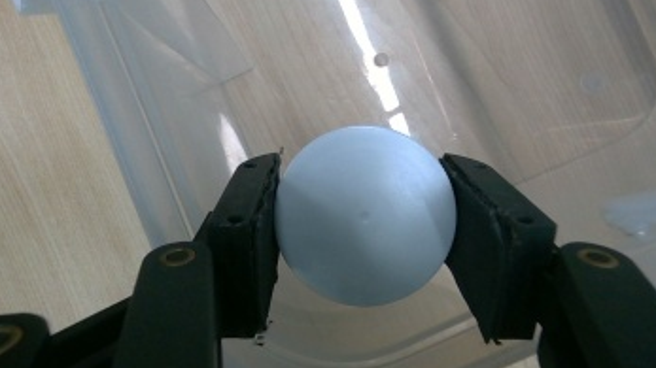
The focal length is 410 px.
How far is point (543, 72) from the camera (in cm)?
17.7
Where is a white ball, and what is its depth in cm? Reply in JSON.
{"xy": [365, 202], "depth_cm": 8.5}
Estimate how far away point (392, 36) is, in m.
0.177
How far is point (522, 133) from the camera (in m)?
0.176
